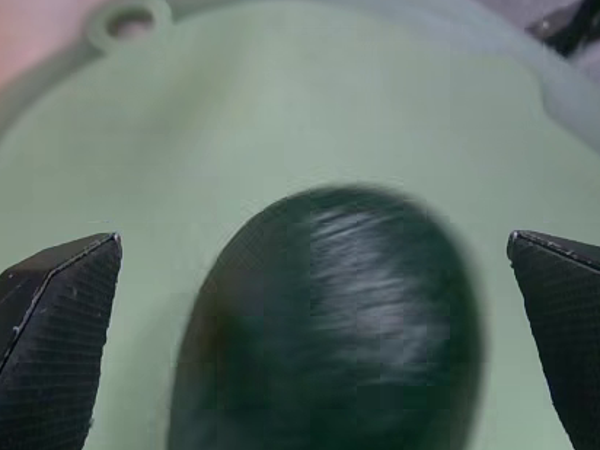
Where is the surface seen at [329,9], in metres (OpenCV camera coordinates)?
(0.011, -0.077, 0.203)

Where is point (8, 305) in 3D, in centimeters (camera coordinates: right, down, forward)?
(-3.6, 1.0, 6.9)

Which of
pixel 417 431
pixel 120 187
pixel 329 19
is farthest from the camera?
pixel 329 19

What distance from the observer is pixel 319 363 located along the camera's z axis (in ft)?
0.286

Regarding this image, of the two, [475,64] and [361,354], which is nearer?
[361,354]

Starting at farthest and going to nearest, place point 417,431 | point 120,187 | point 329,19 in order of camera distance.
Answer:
1. point 329,19
2. point 120,187
3. point 417,431

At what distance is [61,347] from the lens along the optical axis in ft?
0.244

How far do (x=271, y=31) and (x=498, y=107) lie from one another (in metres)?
0.081

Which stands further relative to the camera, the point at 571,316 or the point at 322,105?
the point at 322,105

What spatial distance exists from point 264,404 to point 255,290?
19 mm

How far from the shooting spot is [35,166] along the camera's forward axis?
0.569ft

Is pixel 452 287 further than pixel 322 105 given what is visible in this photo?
No

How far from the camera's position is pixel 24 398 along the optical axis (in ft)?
0.211

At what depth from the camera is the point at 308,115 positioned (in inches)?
6.96

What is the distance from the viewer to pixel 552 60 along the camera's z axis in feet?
0.596

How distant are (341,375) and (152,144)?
11.3cm

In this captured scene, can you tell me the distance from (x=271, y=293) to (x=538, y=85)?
0.403 feet

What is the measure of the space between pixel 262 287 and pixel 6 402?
4.5cm

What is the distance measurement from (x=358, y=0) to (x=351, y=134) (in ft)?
0.212

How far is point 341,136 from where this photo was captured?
171 mm

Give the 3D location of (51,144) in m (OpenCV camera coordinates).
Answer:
(-0.079, -0.026, 0.178)

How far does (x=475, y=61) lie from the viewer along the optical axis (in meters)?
0.183

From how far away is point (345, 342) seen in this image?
88 millimetres
